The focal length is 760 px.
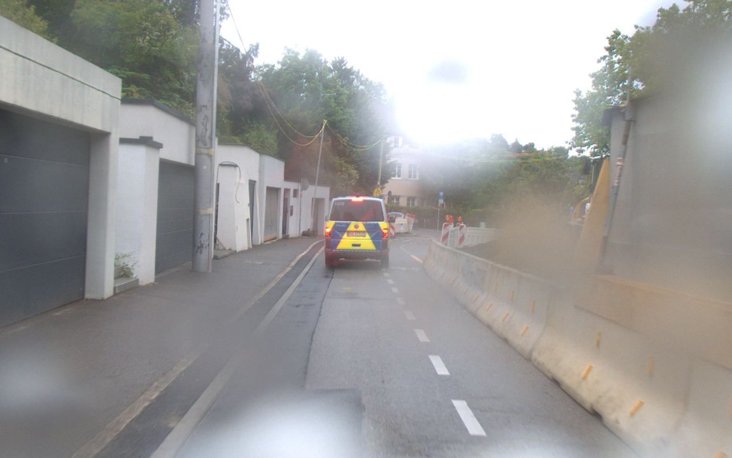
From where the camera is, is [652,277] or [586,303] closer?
[652,277]

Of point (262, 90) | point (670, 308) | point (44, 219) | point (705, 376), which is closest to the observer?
point (705, 376)

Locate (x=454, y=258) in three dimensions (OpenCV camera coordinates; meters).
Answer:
(1.92, 0.61, 16.61)

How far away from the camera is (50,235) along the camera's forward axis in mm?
9611

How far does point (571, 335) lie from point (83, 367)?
460 cm

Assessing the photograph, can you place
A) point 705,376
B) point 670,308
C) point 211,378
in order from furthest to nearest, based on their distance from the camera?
1. point 211,378
2. point 670,308
3. point 705,376

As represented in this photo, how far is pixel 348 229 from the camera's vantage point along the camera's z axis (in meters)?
20.7

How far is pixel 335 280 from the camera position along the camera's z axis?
1707cm

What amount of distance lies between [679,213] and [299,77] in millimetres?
44153

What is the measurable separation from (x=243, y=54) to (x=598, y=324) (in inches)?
1356

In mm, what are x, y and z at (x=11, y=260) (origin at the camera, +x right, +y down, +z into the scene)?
(-3939, 338, 8480)

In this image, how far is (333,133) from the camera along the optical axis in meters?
50.2

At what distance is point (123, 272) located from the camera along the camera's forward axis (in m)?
12.6

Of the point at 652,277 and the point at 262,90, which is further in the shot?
the point at 262,90

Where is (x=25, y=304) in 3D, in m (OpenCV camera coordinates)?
(-3.97, 0.84, 8.91)

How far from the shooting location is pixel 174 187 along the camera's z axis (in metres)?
16.7

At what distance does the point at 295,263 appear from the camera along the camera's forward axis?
840 inches

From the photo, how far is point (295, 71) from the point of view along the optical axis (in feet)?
159

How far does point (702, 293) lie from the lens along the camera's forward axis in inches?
189

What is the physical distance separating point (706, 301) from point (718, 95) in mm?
1675

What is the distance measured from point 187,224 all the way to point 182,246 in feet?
2.57

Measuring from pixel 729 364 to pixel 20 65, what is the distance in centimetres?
703
